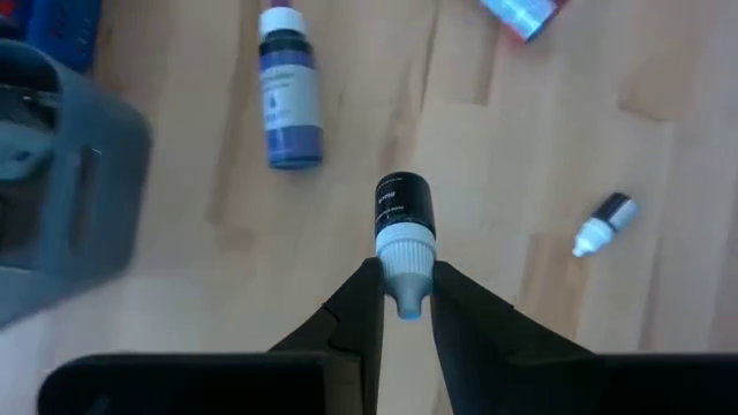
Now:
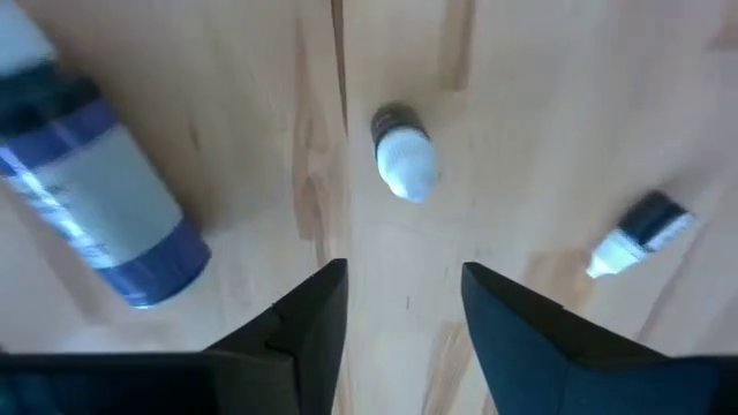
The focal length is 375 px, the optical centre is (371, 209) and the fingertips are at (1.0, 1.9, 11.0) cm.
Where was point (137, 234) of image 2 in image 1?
[300, 118]
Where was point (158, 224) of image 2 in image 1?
[312, 117]
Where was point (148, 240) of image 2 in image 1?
[303, 123]
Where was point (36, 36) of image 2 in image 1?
[299, 18]
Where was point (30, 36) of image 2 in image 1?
[297, 16]
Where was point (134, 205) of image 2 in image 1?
[305, 105]
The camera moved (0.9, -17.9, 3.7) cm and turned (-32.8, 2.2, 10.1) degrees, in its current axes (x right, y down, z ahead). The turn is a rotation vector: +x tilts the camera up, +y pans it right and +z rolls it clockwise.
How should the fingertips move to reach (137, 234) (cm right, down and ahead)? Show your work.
Same point in image 1: (300, 118)
Lens distortion: small
With the camera's turn undone = (300, 118) rotated by (32.8, -2.2, -10.1) degrees = (208, -161)
Parallax in y = -161 - 234 = -395 px
Pixels from centre = -161 - 209 = -370 px
Depth = (focal length * move down - pixels from centre * move ahead) / parallax = (375 * (-17.9) - (-370) * 3.7) / (-395) = (-6712.5 - (-1369)) / (-395) = -5343.5 / (-395) = 13.5 cm
Right of the camera = (x - centre x) * depth / focal length = (137 - 371) * 13.5 / 375 = -8.4 cm
Down from the camera = (y - centre y) * depth / focal length = (234 - 209) * 13.5 / 375 = 0.9 cm
Offset = (right, down, depth) - fingertips = (-8.4, 0.9, 13.5) - (1.0, 1.9, 11.0) = (-9.4, -1.0, 2.5) cm
Between the fingers? no
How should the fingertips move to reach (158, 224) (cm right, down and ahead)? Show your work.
Same point in image 1: (312, 117)
Lens distortion: small
With the camera's turn undone = (312, 117) rotated by (32.8, -2.2, -10.1) degrees = (224, -166)
Parallax in y = -166 - 224 = -390 px
Pixels from centre = -166 - 209 = -375 px
Depth = (focal length * move down - pixels from centre * move ahead) / parallax = (375 * (-17.9) - (-375) * 3.7) / (-390) = (-6712.5 - (-1387.5)) / (-390) = -5325 / (-390) = 13.7 cm
Right of the camera = (x - centre x) * depth / focal length = (158 - 371) * 13.7 / 375 = -7.8 cm
Down from the camera = (y - centre y) * depth / focal length = (224 - 209) * 13.7 / 375 = 0.5 cm
Offset = (right, down, depth) - fingertips = (-7.8, 0.5, 13.7) - (1.0, 1.9, 11.0) = (-8.8, -1.4, 2.7) cm
Between the fingers? no
